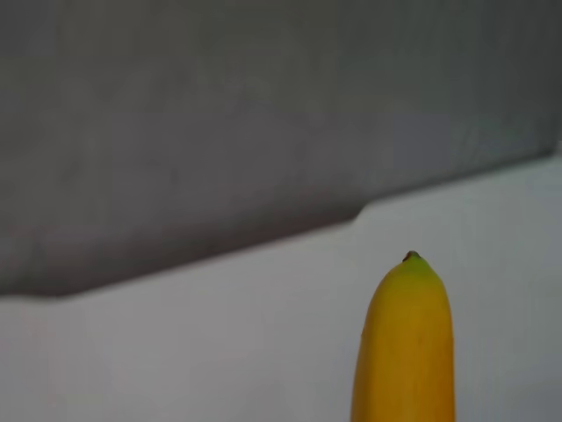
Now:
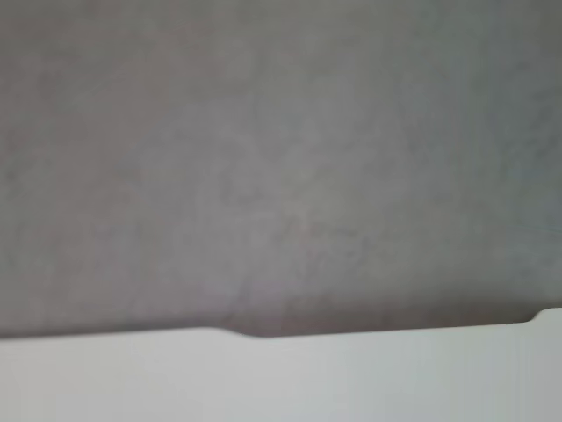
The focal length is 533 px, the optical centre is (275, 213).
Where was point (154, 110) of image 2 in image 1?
out of view
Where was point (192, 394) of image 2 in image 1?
out of view
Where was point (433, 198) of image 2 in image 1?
[228, 127]
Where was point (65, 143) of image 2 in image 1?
out of view
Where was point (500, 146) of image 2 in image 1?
[290, 62]
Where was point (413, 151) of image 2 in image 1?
[194, 79]
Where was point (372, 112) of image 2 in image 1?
[134, 40]
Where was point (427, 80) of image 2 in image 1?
out of view
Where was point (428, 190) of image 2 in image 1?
[220, 119]
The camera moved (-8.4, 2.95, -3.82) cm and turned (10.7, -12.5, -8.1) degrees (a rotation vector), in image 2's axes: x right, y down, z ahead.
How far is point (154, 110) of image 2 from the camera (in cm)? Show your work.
Same point in image 1: out of view, so can't triangulate
Depth by eye ≈ 42.2 cm
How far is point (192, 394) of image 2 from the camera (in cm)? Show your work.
Same point in image 1: out of view, so can't triangulate
Depth by eye ≈ 39.9 cm
